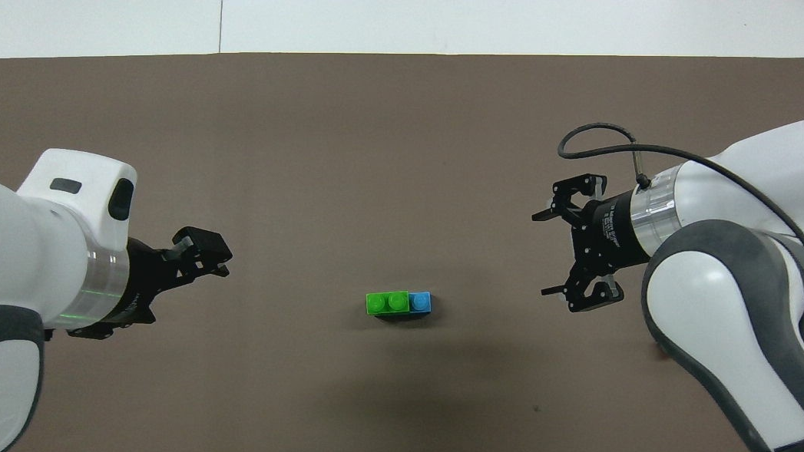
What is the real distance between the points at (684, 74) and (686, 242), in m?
0.673
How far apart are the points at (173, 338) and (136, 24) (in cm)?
55.5
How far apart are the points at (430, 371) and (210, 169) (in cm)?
49.5
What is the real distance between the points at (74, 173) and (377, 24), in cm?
66.3
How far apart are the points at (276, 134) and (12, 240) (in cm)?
63.6
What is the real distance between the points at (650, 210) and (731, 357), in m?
0.177
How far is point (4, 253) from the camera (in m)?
0.286
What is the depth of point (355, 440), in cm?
82.9
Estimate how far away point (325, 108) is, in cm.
89.2
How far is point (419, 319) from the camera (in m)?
0.849
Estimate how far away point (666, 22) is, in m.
0.909
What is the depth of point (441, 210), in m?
0.873
